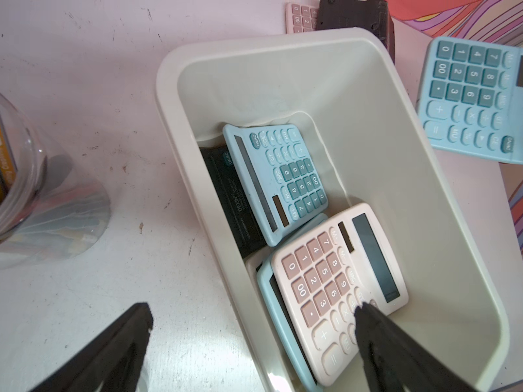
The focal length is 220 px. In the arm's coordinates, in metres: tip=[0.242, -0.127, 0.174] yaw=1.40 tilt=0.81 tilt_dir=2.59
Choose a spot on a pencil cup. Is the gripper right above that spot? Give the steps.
Pencil cup: at (6, 205)
Where the gripper would land: (235, 306)
Offset right in the image ≈ -0.099 m
Offset up in the image ≈ 0.042 m
Image right, in the arm's axes = (cos(yaw), sin(yaw)) = (cos(1.40), sin(1.40)) = (0.170, 0.985)
Image up, in the arm's axes = (-sin(yaw), cos(yaw)) = (-0.985, 0.170)
Move = offset right · image right + offset up · image up = -0.099 · (0.170, 0.985) + 0.042 · (-0.985, 0.170) = (-0.058, -0.090) m
Goal = tip + move = (0.242, -0.127) + (-0.058, -0.090) = (0.184, -0.217) m
Length of the move = √((-0.058)² + (-0.090)²) = 0.107 m
Lined up (within 0.02 m)? 0.107 ≥ 0.02, so no
